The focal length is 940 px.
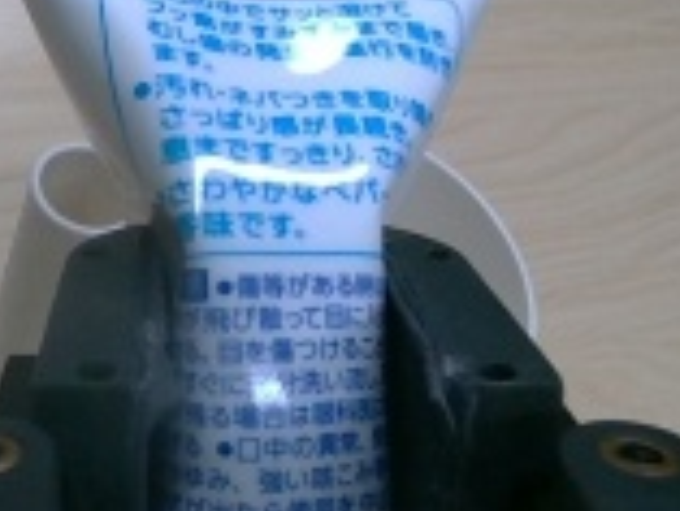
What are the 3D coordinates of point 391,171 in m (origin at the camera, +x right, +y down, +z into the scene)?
(0.005, -0.008, 0.097)

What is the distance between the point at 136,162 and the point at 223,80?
0.012 m

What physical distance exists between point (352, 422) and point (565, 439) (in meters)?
0.020

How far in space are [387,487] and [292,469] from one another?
1.1cm

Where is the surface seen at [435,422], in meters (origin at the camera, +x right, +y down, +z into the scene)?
(0.008, 0.014, 0.083)

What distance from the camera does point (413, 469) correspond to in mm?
88

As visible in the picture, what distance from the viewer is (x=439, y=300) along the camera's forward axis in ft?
0.308

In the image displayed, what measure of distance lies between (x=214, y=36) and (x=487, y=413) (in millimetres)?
46

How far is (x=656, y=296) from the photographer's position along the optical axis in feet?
1.366

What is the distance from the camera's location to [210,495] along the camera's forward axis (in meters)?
0.085

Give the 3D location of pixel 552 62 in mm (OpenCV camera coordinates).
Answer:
(100, -94, 480)

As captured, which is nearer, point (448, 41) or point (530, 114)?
point (448, 41)

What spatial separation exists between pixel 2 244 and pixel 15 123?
0.050 meters

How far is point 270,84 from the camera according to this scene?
0.095m

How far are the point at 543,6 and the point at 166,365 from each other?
0.457 meters

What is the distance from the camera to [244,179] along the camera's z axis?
0.298 feet

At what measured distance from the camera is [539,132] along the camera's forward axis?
44.3 cm

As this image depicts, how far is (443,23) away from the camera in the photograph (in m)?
0.110

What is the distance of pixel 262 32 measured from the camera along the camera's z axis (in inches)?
3.87

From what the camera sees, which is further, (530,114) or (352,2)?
(530,114)
